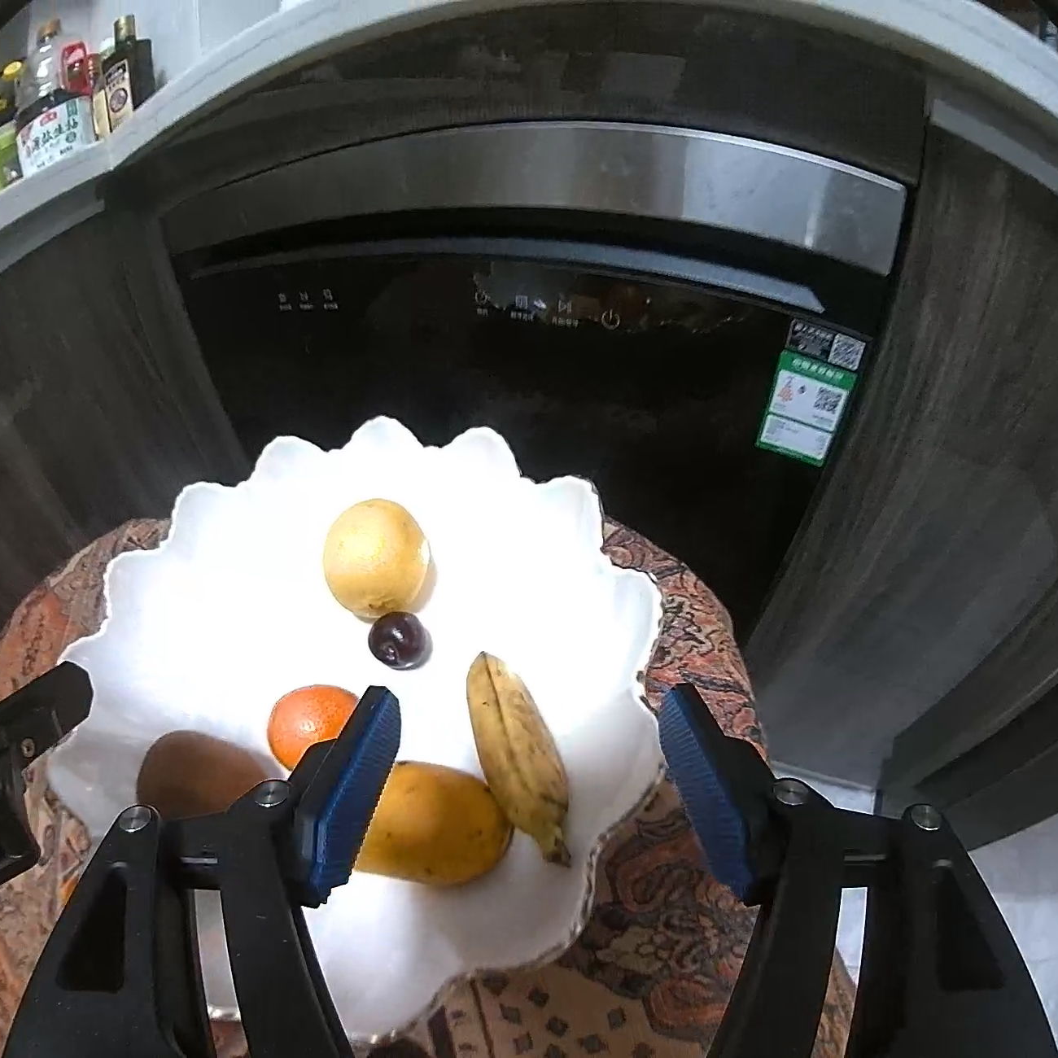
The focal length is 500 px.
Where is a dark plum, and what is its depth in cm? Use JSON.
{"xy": [400, 640], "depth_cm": 22.4}
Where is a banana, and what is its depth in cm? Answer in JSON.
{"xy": [517, 757], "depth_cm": 16.9}
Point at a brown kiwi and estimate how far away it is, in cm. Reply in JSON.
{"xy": [195, 781], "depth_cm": 15.3}
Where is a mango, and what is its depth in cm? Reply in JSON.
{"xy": [433, 823], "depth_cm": 15.7}
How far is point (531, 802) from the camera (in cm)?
15.5
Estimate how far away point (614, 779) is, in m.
0.154
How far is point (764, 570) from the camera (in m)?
0.350
